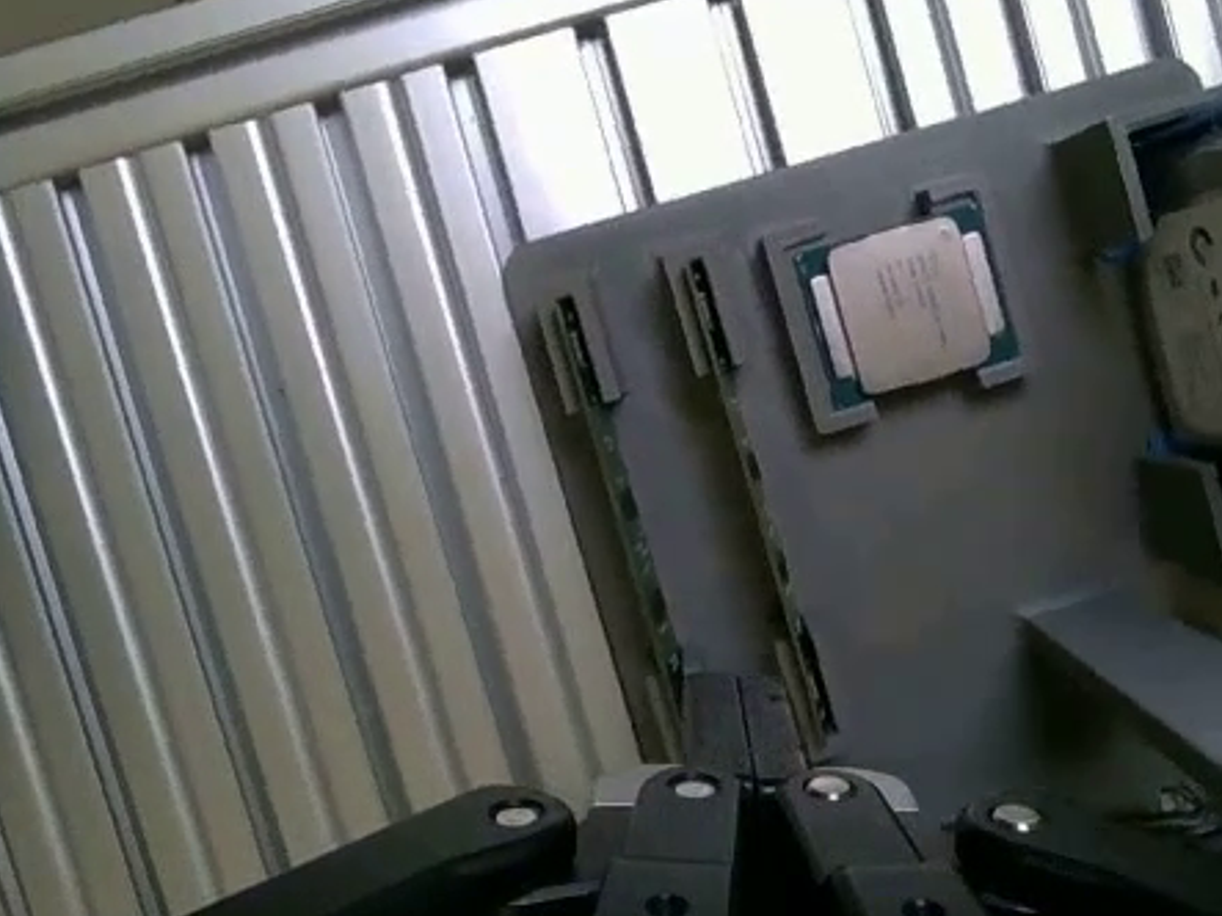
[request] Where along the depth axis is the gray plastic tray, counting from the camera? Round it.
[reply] 32cm from the camera.
